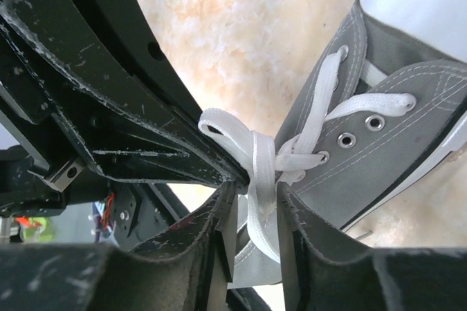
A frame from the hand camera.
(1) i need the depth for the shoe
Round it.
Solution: About 0.14 meters
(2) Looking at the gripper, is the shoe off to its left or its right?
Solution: Right
